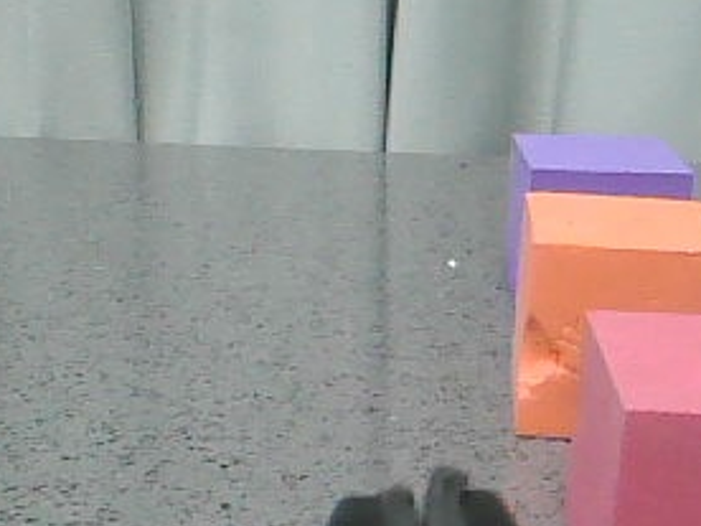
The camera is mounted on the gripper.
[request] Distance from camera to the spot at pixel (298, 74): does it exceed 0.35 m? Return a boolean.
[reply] True
